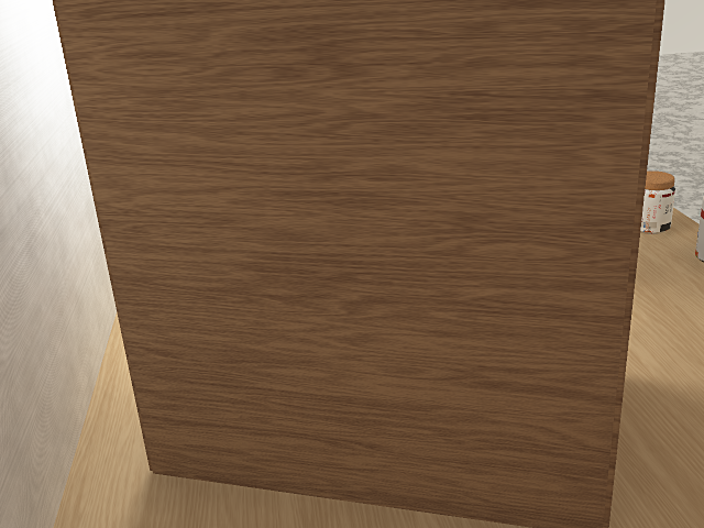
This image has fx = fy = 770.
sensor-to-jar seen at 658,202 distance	1303 millimeters.
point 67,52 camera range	643 millimeters.
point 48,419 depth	786 millimeters.
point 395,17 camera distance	563 millimeters.
